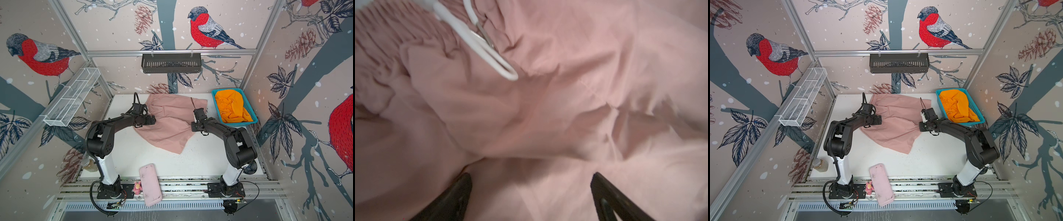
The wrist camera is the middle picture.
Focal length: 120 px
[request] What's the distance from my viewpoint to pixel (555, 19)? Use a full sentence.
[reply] The camera sees pixel (555, 19) at a depth of 4.6 in.
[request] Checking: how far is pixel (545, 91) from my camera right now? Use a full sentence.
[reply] Pixel (545, 91) is at a depth of 4.7 in.
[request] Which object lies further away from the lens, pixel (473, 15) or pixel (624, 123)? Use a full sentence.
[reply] Comparing pixel (624, 123) and pixel (473, 15), the more distant object is pixel (624, 123).
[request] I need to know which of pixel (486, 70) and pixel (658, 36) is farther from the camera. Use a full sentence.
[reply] Comparing pixel (658, 36) and pixel (486, 70), the more distant object is pixel (658, 36).
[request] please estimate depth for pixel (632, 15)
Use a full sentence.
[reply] The distance between the camera and pixel (632, 15) comes out to 5.2 in.
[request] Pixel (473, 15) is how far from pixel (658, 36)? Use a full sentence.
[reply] Measured in 3D, the distance from pixel (658, 36) to pixel (473, 15) is 8.1 in.
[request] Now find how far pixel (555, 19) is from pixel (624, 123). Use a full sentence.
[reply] The actual distance between pixel (624, 123) and pixel (555, 19) is close to 5.0 in.
